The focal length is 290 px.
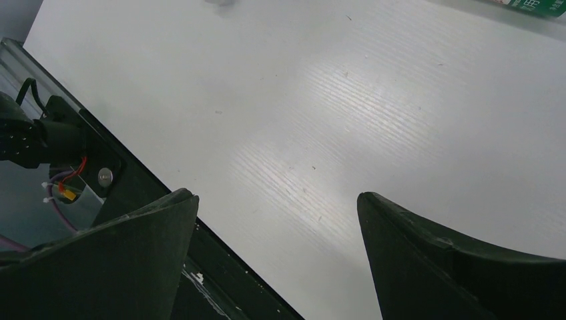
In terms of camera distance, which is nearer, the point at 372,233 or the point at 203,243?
the point at 372,233

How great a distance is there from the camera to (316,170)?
12.77 inches

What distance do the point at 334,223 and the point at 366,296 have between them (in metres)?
0.08

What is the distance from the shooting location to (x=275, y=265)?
0.34 meters

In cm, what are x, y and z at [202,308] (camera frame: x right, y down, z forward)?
(-10.1, 19.3, 36.9)

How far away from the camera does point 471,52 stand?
0.897 feet

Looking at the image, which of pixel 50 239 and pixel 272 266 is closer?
pixel 272 266

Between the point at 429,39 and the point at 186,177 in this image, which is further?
the point at 186,177

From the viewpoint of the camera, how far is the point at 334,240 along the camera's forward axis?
315mm

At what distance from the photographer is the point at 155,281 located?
102 mm

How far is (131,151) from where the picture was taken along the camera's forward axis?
0.42 m

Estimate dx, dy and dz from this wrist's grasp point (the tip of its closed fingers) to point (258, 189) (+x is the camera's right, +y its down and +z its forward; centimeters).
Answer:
(-2.4, 1.9, 19.9)

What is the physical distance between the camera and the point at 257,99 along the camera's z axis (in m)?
0.35

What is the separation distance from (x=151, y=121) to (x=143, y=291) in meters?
0.36

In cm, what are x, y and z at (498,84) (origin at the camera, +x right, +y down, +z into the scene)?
(20.3, -6.9, 26.5)

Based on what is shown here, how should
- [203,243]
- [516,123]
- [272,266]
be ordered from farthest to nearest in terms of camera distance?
[203,243], [272,266], [516,123]

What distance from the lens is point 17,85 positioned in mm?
525

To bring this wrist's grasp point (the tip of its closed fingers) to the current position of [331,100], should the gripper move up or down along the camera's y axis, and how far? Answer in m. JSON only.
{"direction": "up", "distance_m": 0.083}

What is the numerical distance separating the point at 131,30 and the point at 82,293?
1.528 feet

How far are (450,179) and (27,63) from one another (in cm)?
69.3

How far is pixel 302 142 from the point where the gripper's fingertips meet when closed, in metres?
0.19

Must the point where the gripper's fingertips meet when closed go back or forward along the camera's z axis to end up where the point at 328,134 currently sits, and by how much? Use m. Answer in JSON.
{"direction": "forward", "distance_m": 0.171}

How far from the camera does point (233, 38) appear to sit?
0.37 metres

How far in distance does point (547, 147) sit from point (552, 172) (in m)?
0.02

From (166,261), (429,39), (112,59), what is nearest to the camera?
(166,261)

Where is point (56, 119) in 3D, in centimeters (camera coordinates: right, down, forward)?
(-36.3, -6.3, 46.0)

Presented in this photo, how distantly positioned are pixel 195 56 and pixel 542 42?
1.231 feet
